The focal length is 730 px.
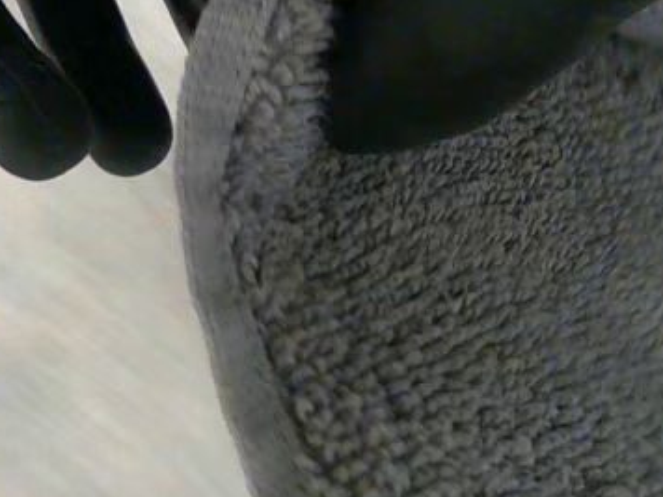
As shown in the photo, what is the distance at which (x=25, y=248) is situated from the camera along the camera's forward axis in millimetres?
563

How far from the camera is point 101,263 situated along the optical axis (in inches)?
22.73

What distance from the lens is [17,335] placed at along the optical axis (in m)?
0.549

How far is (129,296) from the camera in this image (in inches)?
22.77

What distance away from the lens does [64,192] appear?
0.581 m

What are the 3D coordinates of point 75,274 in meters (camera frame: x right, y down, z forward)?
(-0.205, 0.021, 0.570)

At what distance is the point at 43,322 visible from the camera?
1.825 ft

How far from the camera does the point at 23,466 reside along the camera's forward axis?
0.533 m

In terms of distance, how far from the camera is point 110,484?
0.548 meters

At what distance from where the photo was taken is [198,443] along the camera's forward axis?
0.571 metres
